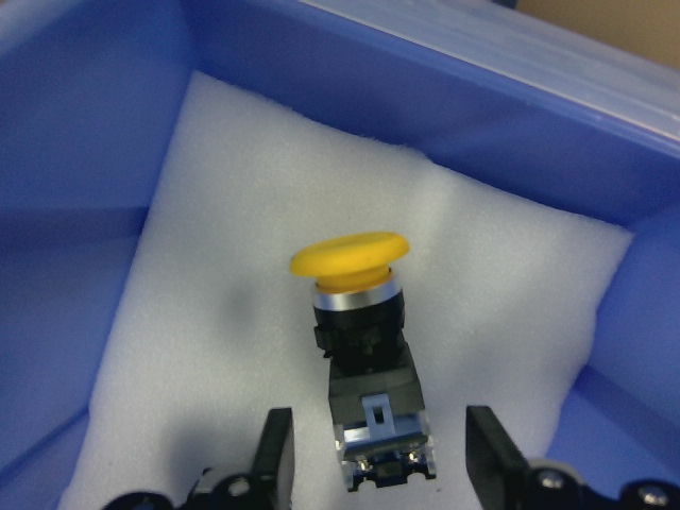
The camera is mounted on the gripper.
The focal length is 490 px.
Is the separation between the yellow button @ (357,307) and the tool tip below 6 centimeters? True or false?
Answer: true
